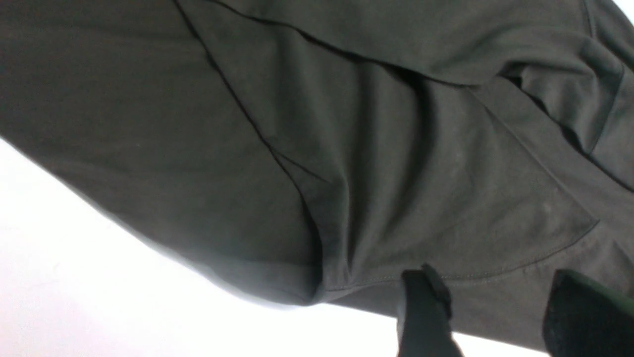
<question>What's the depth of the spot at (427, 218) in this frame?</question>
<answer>33.4 centimetres</answer>
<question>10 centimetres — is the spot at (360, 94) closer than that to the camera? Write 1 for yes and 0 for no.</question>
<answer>0</answer>
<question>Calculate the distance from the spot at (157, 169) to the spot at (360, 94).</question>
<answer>16.0 centimetres</answer>
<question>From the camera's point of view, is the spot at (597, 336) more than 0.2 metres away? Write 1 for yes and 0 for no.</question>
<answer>0</answer>
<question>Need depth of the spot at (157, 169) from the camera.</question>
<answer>31.2 centimetres</answer>
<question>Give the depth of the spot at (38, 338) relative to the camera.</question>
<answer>27.6 centimetres</answer>
